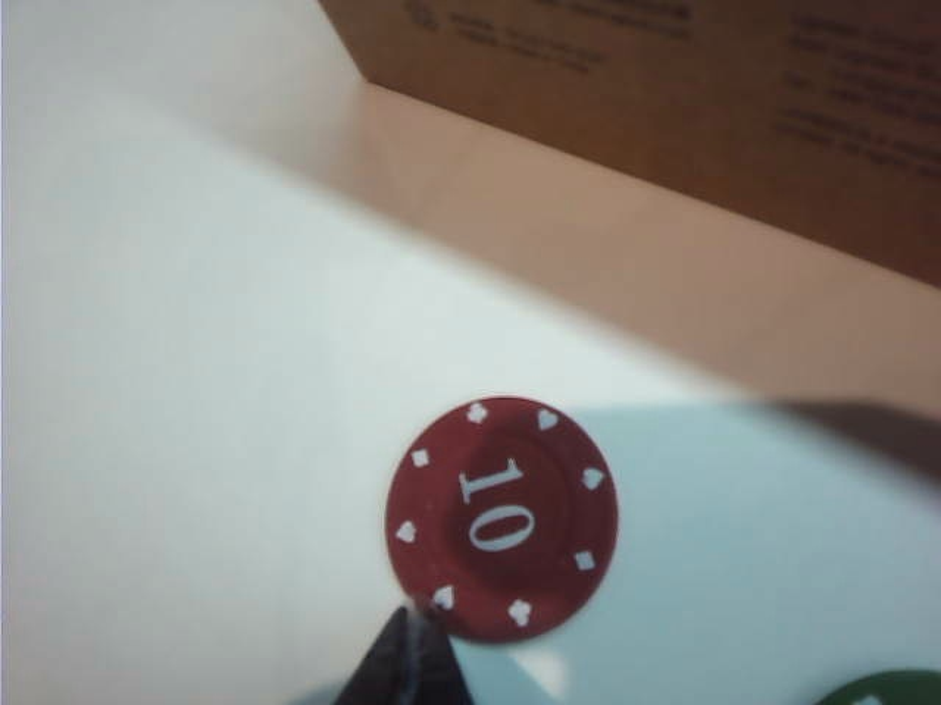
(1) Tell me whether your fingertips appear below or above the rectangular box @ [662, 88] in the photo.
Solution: Below
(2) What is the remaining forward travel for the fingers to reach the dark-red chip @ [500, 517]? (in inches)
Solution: 0.6 in
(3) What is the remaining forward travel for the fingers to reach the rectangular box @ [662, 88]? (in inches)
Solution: 1.6 in
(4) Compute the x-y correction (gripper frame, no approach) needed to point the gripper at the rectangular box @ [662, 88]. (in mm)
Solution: Right: 35 mm, up: 63 mm
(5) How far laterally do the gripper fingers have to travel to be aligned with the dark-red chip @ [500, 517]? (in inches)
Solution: Right: 0.5 in
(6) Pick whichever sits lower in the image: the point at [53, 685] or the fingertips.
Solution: The point at [53, 685]
